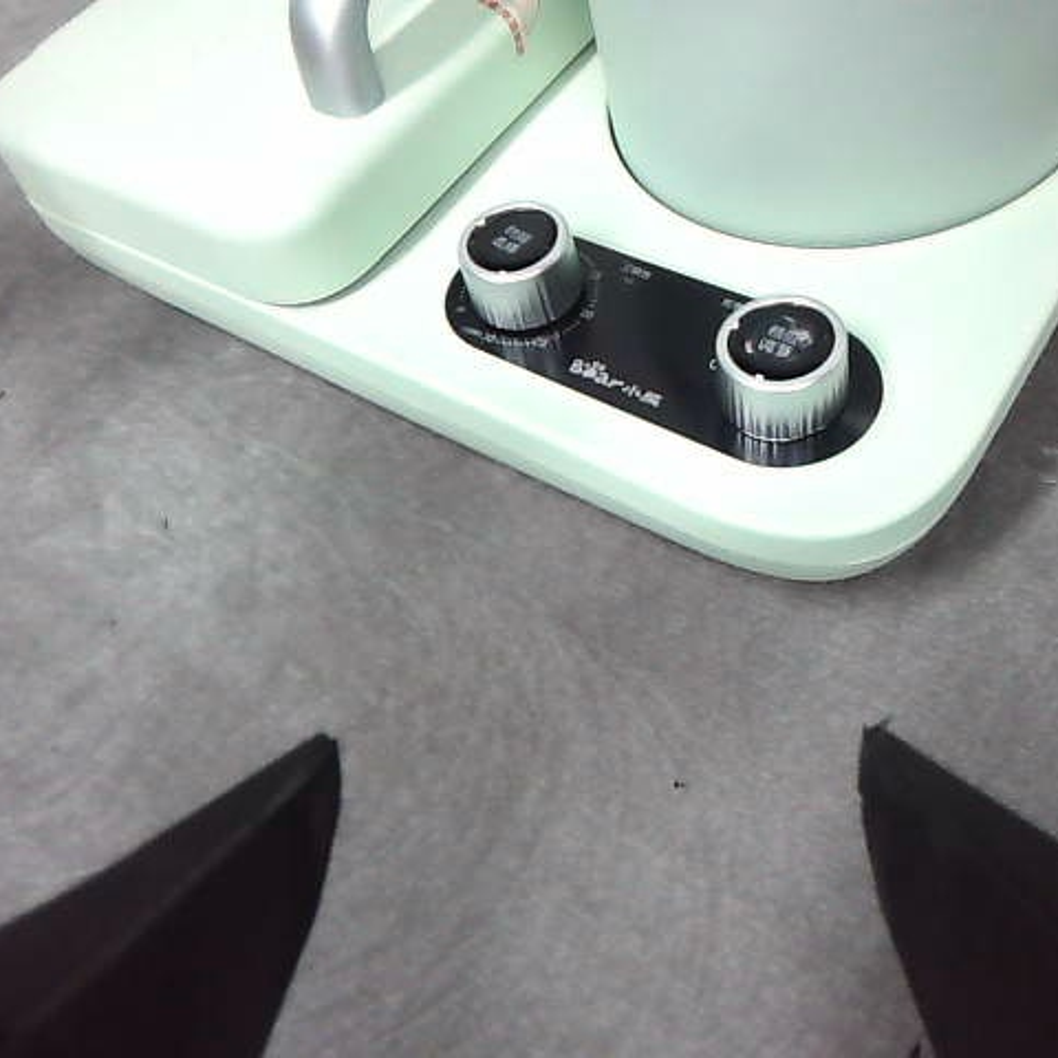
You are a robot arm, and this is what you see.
will need to grip the knob near column 783, row 347, how wide is it
1.2 inches
please estimate depth for the knob near column 783, row 347
9.8 inches
